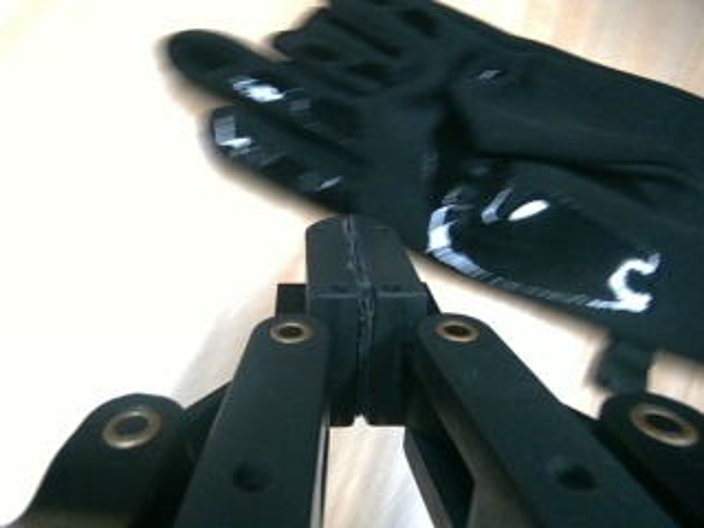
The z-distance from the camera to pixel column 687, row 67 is 0.198 metres.
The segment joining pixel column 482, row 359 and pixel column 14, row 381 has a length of 0.124 metres.
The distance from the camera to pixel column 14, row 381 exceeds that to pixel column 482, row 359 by 0.052 metres.
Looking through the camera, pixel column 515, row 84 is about 0.171 metres away.
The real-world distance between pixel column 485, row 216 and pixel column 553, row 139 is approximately 0.034 metres.
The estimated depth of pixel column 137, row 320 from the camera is 0.133 metres.
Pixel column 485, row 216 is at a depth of 0.143 metres.
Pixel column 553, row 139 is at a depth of 0.151 metres.
